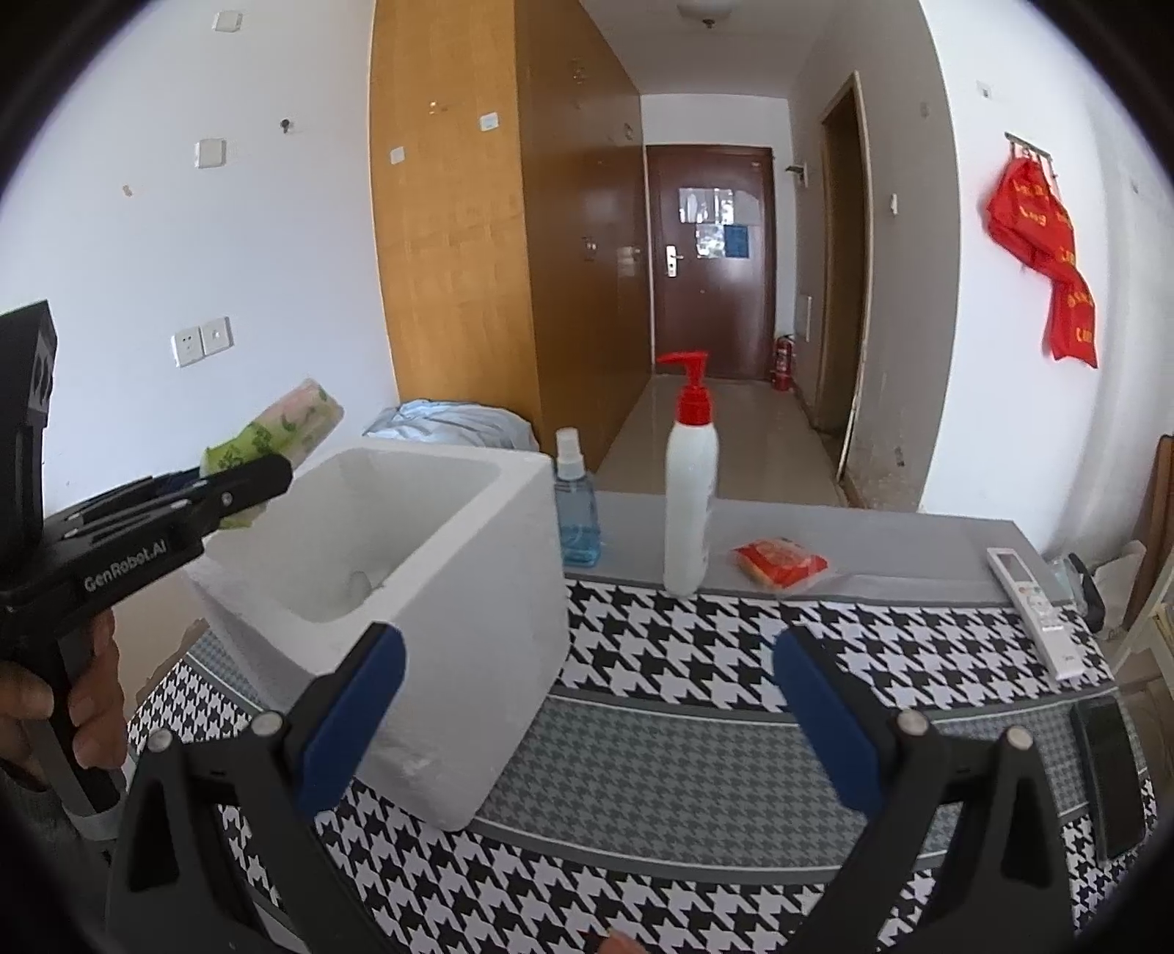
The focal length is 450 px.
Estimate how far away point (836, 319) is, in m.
2.185
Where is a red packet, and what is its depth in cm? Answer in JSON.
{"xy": [780, 562], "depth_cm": 36.7}
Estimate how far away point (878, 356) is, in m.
1.493
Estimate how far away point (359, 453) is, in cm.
29.2
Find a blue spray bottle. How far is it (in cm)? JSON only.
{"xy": [577, 507], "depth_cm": 40.0}
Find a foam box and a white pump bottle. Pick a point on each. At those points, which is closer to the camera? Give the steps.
Foam box: at (470, 661), depth ≈ 19.5 cm
White pump bottle: at (690, 500), depth ≈ 33.0 cm
Compare the depths: 19.5 < 33.0
Answer: foam box
